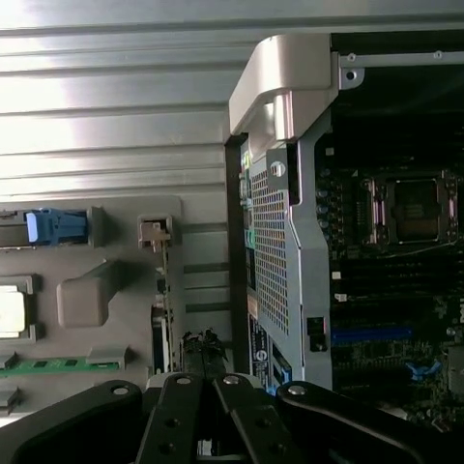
Operator: Before I do anything, I need to know how wide the CPU socket at [412, 203] is.
Robot: 8.4 centimeters wide.
